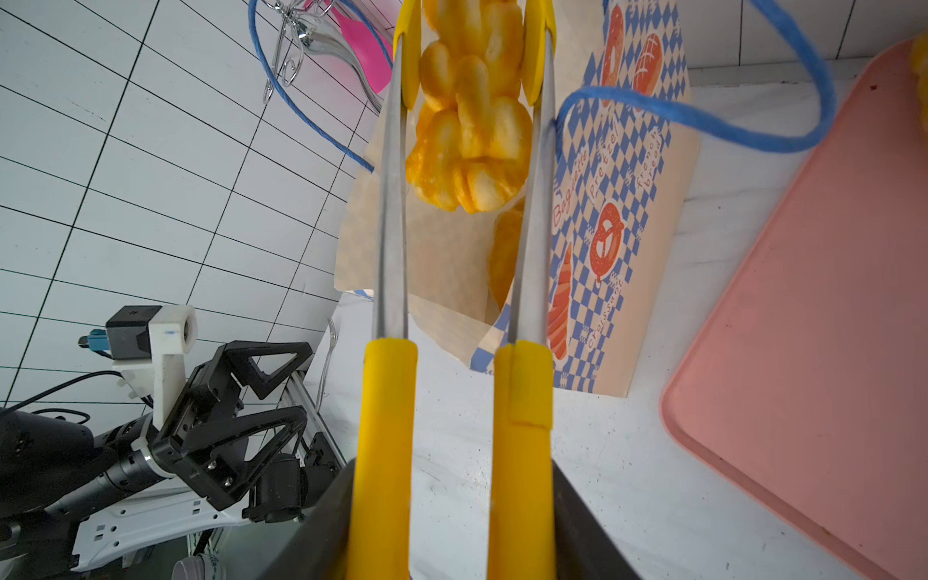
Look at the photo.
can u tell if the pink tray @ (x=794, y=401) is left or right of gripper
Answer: Right
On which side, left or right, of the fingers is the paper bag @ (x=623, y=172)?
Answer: Right
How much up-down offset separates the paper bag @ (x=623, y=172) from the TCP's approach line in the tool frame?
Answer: Up: 5.3 cm
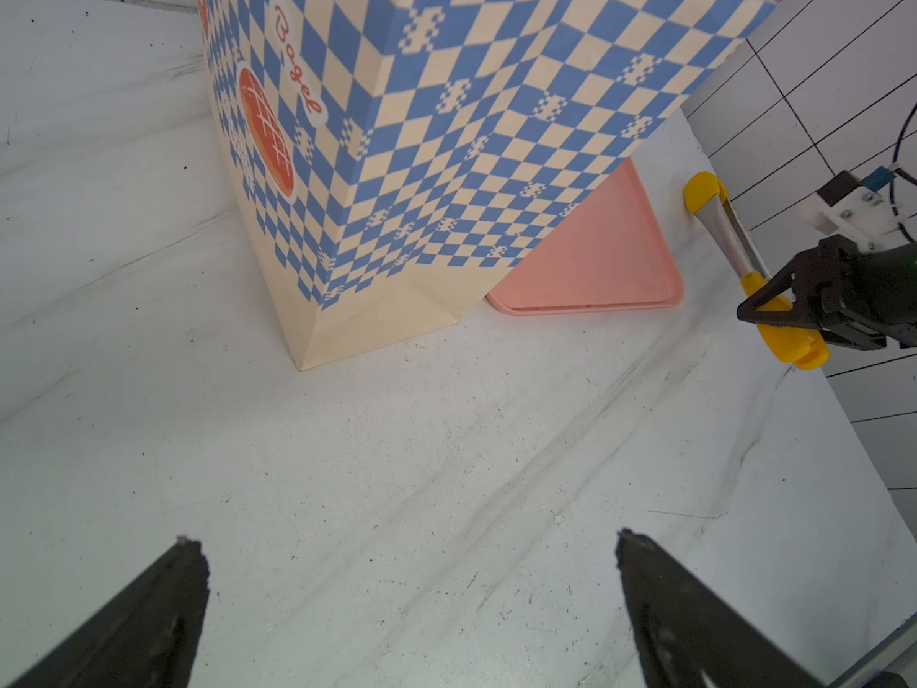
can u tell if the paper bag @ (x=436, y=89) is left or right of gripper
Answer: Right
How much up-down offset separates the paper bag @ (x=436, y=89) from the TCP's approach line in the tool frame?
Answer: Up: 8.9 cm
